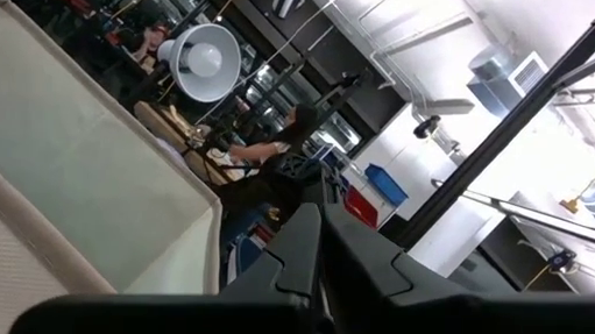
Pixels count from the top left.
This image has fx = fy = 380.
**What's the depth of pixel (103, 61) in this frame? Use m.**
3.67 m

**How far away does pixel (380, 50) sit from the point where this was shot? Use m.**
4.72 m

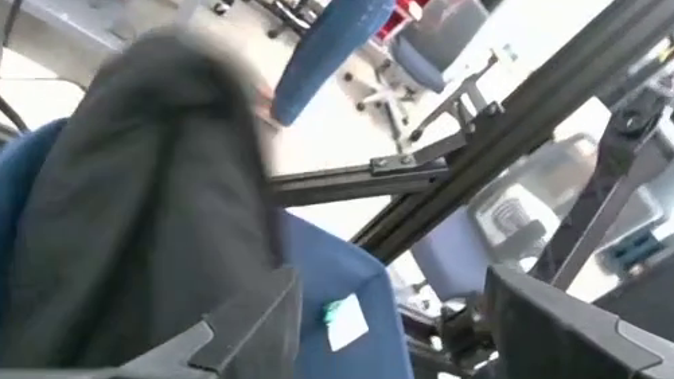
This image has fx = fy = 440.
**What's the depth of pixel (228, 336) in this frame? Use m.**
0.07 m

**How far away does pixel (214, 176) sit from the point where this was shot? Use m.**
0.26 m

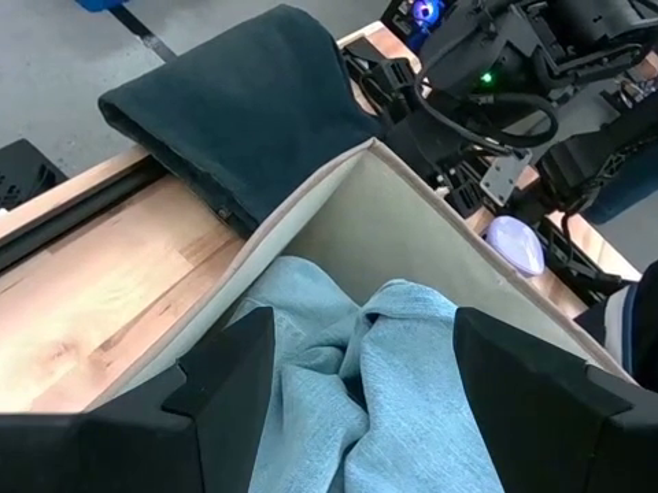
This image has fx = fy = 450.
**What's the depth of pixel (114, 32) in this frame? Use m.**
1.63 m

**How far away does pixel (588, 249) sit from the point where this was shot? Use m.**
0.77 m

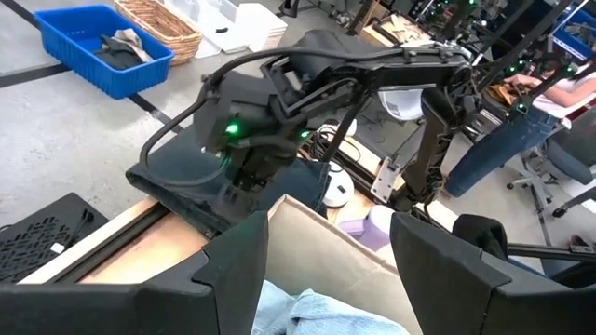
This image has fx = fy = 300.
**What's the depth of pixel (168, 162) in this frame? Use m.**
0.49 m

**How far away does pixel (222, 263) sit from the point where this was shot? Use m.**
0.07 m

